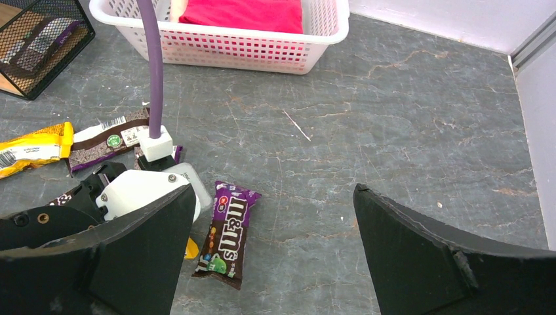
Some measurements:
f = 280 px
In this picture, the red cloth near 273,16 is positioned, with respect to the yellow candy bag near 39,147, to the right.
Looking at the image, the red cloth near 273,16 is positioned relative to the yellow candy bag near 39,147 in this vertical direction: up.
